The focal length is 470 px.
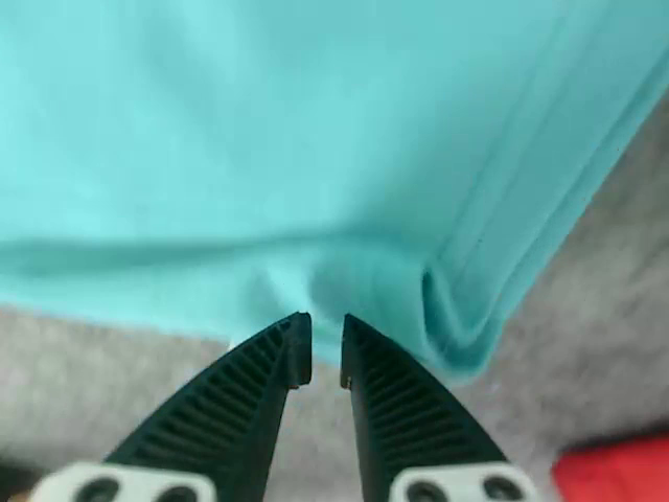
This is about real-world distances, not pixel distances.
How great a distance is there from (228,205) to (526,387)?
4.54 inches

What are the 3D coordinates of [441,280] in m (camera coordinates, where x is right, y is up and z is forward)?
(0.026, -0.008, 0.128)

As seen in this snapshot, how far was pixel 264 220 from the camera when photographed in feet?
0.434

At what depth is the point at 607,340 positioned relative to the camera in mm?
142

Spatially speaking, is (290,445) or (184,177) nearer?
(184,177)

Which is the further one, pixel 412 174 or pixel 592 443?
pixel 592 443

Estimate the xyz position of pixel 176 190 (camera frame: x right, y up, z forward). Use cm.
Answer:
(-4.7, 1.7, 13.1)

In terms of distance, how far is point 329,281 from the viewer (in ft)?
0.432

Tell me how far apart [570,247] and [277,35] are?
0.089 meters

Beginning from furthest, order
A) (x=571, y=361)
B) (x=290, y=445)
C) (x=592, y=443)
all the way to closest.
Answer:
(x=290, y=445) > (x=592, y=443) > (x=571, y=361)

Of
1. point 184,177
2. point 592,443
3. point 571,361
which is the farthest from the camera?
point 592,443

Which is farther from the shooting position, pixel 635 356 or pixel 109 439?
pixel 109 439

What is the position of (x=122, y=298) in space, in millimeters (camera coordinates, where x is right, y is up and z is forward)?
(-73, -15, 156)

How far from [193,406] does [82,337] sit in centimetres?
10.9

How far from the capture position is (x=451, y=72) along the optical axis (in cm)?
10.2

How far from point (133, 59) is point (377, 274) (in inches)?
3.15

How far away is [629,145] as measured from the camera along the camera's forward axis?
0.106m

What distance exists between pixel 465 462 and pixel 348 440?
0.126 metres

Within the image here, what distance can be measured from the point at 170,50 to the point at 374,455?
0.096m

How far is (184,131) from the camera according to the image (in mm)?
120

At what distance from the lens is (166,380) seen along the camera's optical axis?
7.39 inches

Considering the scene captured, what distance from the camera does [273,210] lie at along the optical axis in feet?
0.428

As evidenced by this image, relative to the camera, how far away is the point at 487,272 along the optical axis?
12.9 centimetres
